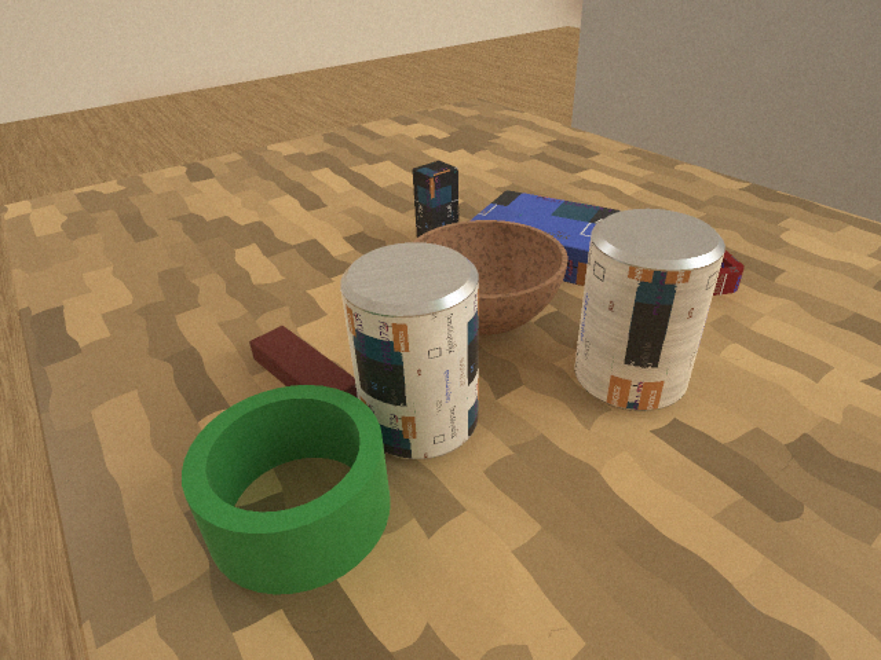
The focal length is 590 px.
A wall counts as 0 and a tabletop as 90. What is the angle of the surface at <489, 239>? approx. 17 deg
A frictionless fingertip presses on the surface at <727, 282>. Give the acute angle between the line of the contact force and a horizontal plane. approx. 0 deg
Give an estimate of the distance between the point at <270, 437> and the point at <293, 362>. approx. 77 millimeters
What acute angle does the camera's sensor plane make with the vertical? approx. 35 deg
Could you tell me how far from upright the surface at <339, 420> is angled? approx. 0 deg
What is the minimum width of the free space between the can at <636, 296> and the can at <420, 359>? approx. 73 millimeters
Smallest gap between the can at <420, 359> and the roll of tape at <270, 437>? approx. 7 millimeters
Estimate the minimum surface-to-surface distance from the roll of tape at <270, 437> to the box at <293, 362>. approx. 19 millimeters
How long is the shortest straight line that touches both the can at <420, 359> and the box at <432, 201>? approx. 190 millimeters
